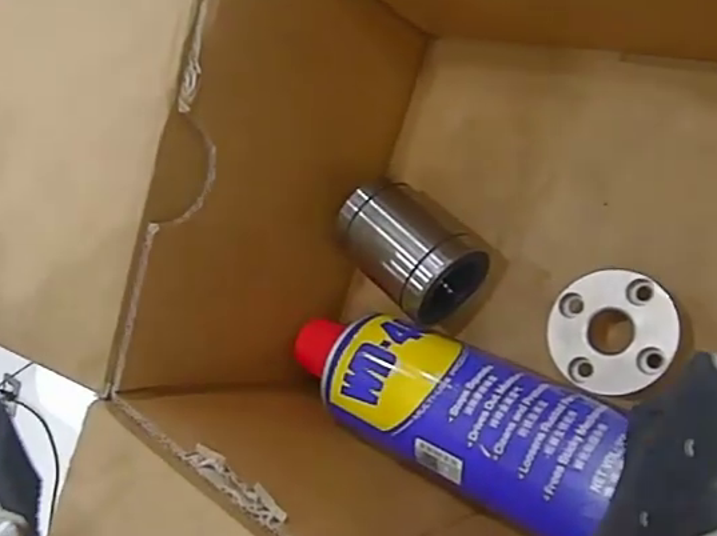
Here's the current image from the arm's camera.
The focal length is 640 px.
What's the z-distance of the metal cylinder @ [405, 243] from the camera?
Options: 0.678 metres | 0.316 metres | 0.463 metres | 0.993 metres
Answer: 0.316 metres
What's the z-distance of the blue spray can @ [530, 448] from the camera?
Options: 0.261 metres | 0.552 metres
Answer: 0.261 metres
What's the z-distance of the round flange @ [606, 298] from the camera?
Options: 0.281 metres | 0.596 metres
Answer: 0.281 metres
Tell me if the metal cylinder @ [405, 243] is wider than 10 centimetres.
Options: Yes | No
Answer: No
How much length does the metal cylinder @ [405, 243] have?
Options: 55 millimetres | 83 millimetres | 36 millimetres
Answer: 83 millimetres
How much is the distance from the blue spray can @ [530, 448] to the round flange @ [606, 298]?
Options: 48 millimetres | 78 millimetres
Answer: 78 millimetres
